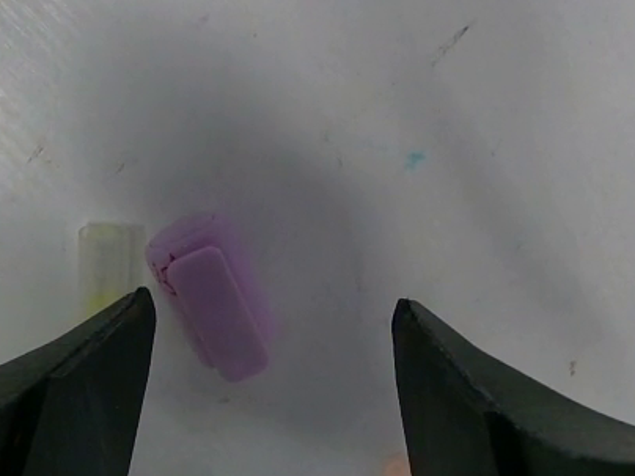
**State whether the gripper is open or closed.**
It is open

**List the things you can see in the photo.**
Purple object, clear yellowish object, white surface, black gripper fingers

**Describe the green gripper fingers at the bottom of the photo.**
The gripper fingers are black, not green.

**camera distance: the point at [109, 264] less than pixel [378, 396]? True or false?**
true

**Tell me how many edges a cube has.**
A cube has twelve edges.

